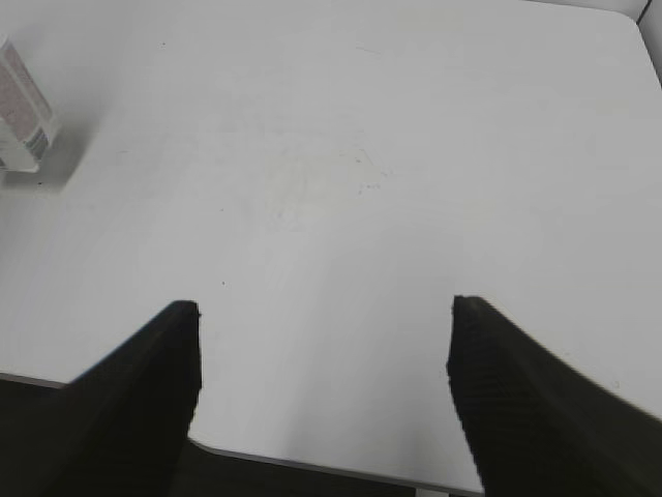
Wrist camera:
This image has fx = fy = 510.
Of the surface at (205,366) and the surface at (464,21), the one with the larger depth is the surface at (464,21).
The distance from the camera to the surface at (581,75) is 566mm.
The Euclidean distance from the surface at (464,21) to the surface at (89,83) measures 431mm.
The straight-line distance between the surface at (83,216) and the surface at (581,75) is 527mm.
